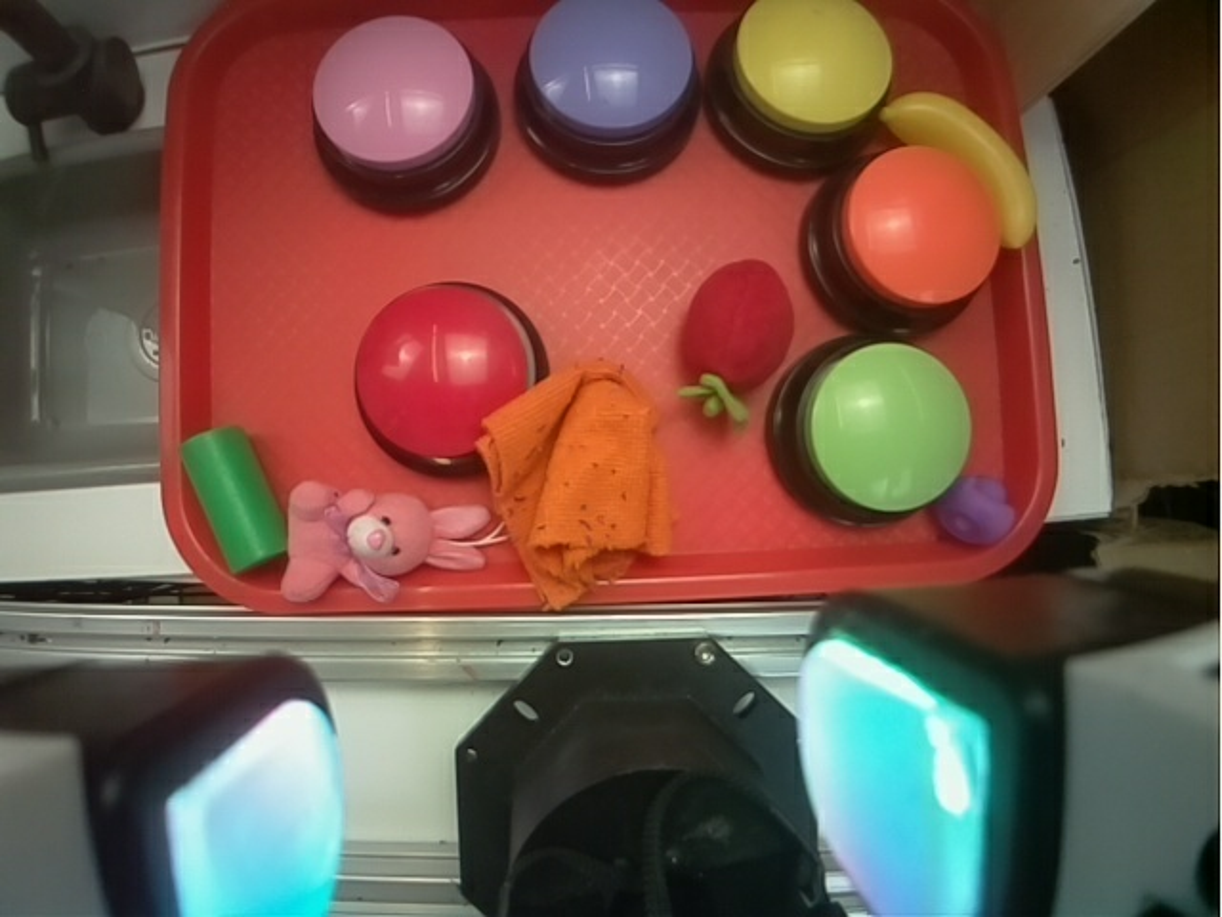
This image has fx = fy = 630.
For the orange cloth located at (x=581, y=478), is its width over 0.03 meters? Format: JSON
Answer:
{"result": true}
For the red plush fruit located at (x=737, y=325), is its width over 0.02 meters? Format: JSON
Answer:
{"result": true}
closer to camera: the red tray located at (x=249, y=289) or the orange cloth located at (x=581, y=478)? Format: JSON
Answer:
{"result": "orange cloth"}
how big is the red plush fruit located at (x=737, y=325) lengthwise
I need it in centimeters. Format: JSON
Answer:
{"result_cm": 6.6}
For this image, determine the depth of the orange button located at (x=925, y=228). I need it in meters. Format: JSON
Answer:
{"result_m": 0.256}
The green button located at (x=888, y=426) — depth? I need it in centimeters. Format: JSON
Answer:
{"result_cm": 25.2}
